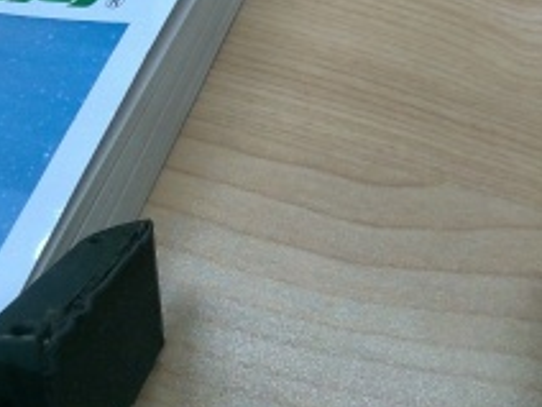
Query: depth of the spot at pixel x=267, y=8
Measure in millimetres. Number only.
Result: 146
Query: For this image, is the spot at pixel x=382, y=382 less than 50 millimetres away from the camera?
Result: Nope.
Query: Using depth, how far is the spot at pixel x=382, y=382 from the spot at pixel x=241, y=362 in millimetres? Number only.
Result: 26
